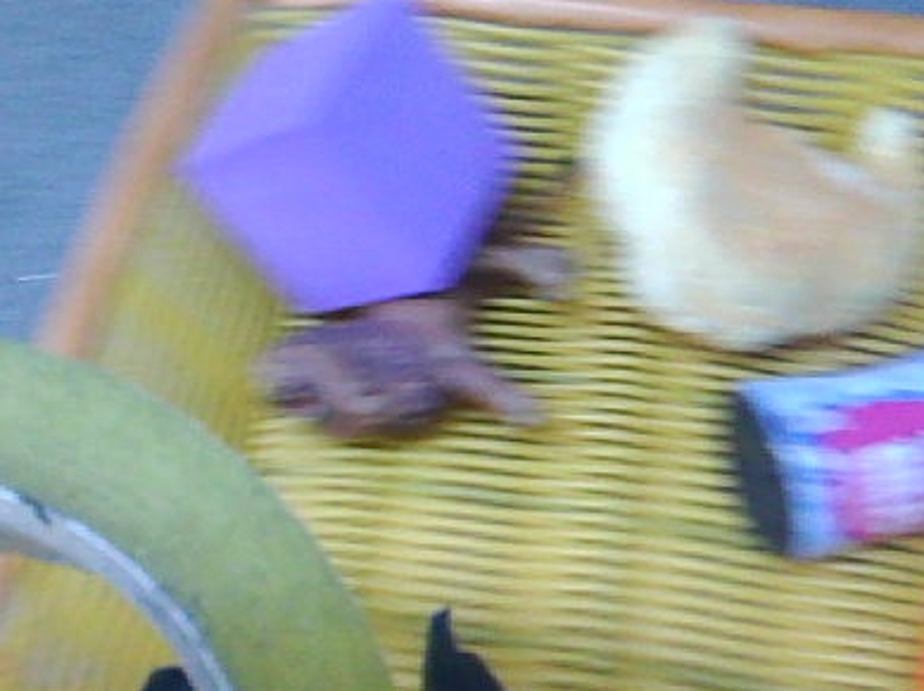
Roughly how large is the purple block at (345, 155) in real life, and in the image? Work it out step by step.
Physical size ~ 8.7 cm
Endpoints: (269, 51), (443, 288)
Size in the image = sqrt((443 - 269)**2 + (288 - 51)**2) = 294 px
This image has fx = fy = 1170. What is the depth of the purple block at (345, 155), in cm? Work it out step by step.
Depth = focal length * physical size / size in the image = 1170 * 8.7 / 294 = 34.6 cm
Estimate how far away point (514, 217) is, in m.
0.383
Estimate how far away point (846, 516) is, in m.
0.295
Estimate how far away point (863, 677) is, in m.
0.307
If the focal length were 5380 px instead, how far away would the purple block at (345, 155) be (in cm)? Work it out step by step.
Depth = focal length * physical size / size in the image = 5380 * 8.7 / 294 = 159.2 cm
